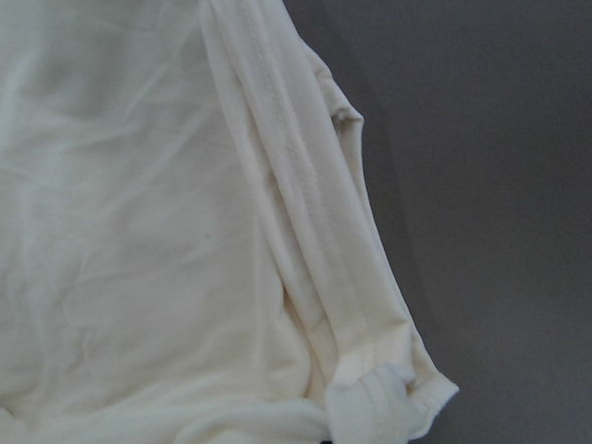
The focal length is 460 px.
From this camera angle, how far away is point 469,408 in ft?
0.78

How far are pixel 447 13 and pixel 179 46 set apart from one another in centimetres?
13.1

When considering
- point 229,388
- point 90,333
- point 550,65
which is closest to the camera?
point 550,65

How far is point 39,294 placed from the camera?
266 mm

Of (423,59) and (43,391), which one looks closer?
(423,59)

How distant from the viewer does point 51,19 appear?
0.821ft

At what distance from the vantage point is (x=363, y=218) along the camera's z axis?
21.8 cm

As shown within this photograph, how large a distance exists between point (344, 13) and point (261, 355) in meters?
0.17

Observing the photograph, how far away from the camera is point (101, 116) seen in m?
0.25

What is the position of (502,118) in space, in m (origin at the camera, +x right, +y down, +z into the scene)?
(0.098, -0.049, 0.217)

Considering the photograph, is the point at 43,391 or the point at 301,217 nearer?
the point at 301,217

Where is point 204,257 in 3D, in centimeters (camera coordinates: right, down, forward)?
(-4.9, 1.9, 25.1)

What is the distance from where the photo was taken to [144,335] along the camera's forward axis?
25.4 cm

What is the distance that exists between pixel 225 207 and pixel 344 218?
0.07 m

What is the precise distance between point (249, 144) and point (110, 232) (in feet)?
0.32

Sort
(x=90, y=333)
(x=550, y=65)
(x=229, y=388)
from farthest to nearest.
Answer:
(x=90, y=333) → (x=229, y=388) → (x=550, y=65)

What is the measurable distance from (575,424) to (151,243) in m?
0.24

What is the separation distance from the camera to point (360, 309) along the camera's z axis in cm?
21.5

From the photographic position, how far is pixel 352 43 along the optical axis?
0.737ft

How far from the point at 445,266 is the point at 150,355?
0.16m

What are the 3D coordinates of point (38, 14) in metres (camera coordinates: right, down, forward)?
(-0.139, -0.112, 0.251)

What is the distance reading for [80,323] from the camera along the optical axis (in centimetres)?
26.4

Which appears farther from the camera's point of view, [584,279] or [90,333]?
[90,333]
